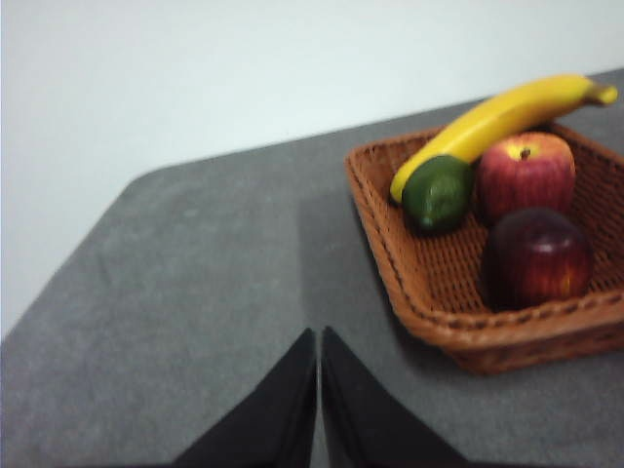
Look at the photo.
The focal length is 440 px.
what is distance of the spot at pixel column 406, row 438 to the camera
0.072 meters
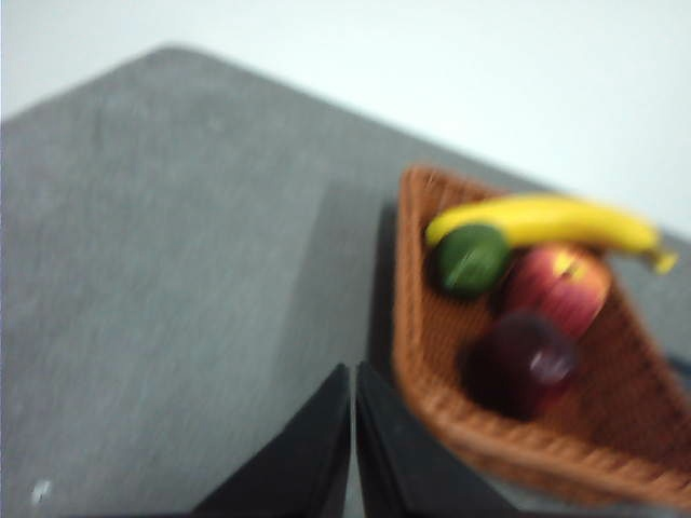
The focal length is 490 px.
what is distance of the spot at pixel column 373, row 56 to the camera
0.668 meters
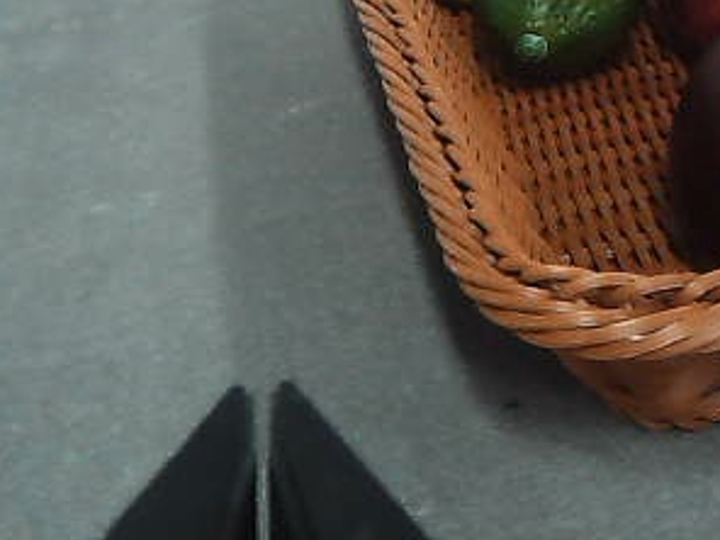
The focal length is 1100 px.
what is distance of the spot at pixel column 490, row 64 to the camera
0.382 meters
